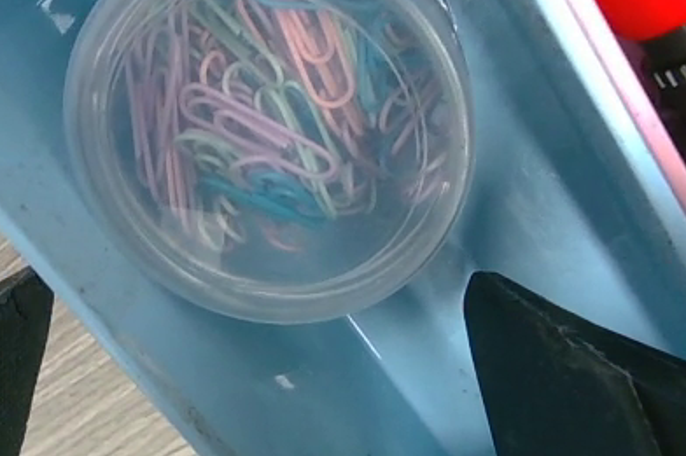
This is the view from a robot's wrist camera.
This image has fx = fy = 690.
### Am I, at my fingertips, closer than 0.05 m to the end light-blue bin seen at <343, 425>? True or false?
true

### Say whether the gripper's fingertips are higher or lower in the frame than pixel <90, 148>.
lower

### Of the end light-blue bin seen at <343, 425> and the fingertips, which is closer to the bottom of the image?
the end light-blue bin seen at <343, 425>

